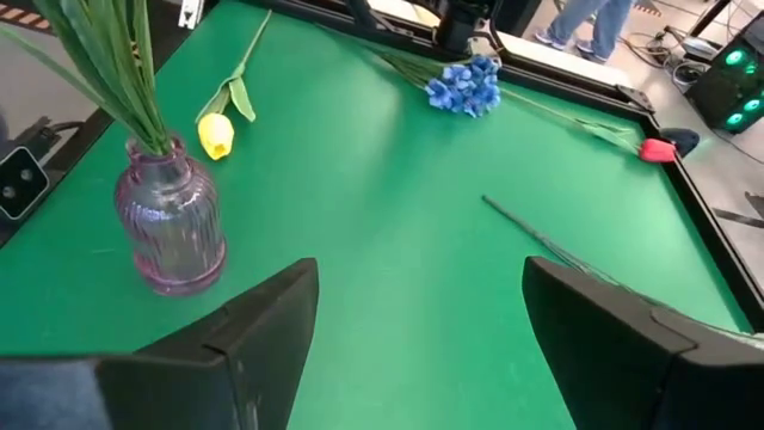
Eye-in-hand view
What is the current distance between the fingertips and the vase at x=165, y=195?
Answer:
18.7 cm
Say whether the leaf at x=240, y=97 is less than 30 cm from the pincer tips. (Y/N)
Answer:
N
